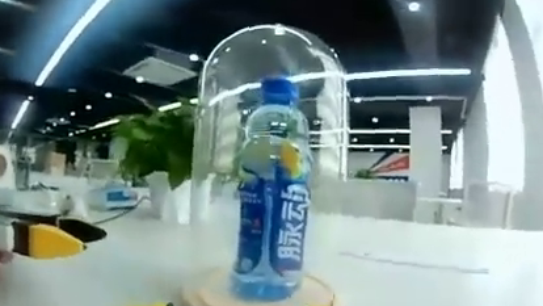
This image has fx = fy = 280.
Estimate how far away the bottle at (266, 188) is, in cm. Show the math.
True size ~ 6.3 cm
Edge pixels: (238, 186), (308, 191)
Apparent size = sqrt((308 - 238)**2 + (191 - 186)**2) = 70 px
Distance from the camera = focal length * true size / apparent size = 280 * 6.3 / 70 = 25.2 cm
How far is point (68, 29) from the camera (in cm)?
280.0
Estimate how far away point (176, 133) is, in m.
0.64
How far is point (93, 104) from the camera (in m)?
4.65
